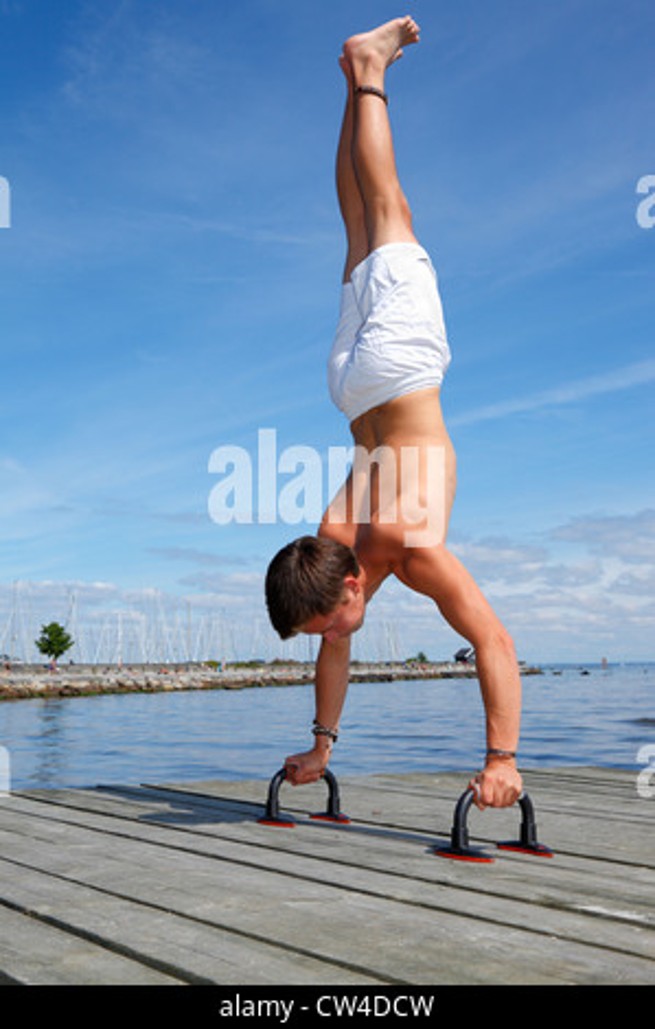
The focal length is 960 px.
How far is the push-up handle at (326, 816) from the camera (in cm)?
376.2
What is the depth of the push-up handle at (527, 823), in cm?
305.3
